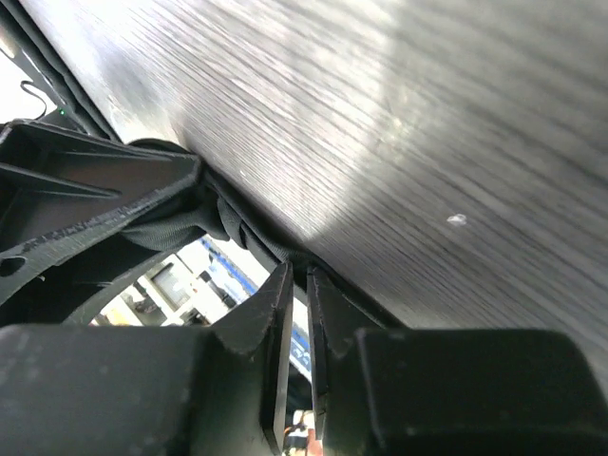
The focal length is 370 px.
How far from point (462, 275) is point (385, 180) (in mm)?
25

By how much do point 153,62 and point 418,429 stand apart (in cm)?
13.7

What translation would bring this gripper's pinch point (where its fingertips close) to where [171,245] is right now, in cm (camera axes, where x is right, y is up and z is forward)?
(-6.6, 0.9, 4.1)

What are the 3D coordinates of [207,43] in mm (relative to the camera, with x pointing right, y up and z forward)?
(-23, 44, 88)

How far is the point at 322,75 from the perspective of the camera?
0.064 m

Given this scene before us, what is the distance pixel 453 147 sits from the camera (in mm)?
54

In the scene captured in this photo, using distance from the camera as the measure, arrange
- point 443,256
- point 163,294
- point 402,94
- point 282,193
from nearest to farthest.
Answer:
point 402,94 < point 443,256 < point 282,193 < point 163,294

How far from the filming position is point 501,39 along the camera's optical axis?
0.039m

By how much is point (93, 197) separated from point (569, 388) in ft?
0.556

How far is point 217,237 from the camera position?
0.193m

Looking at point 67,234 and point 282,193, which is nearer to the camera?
point 282,193

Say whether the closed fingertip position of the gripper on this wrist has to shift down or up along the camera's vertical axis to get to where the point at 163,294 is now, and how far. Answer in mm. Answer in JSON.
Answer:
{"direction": "down", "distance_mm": 581}

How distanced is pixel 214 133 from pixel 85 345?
0.352 feet

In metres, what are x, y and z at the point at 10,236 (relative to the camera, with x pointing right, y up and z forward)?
(-0.116, -0.003, 0.145)

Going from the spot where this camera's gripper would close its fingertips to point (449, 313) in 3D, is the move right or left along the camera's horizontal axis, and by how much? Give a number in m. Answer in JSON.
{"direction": "right", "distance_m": 0.039}

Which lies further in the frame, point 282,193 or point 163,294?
point 163,294

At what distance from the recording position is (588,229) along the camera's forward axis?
1.83 inches

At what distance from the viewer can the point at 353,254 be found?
0.113 metres

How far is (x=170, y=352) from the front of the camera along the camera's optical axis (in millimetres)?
34

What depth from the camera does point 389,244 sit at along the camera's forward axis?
0.090 metres

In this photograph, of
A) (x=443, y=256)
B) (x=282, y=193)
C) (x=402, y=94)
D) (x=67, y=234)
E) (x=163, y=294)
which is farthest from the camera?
(x=163, y=294)

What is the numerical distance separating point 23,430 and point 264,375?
1.88 inches

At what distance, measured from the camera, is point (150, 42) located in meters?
0.116

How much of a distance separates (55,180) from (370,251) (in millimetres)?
134

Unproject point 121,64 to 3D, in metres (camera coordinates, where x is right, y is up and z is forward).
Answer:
(-0.081, 0.072, 0.163)

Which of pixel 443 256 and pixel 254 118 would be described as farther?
pixel 254 118

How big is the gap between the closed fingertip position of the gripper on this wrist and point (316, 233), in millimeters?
31
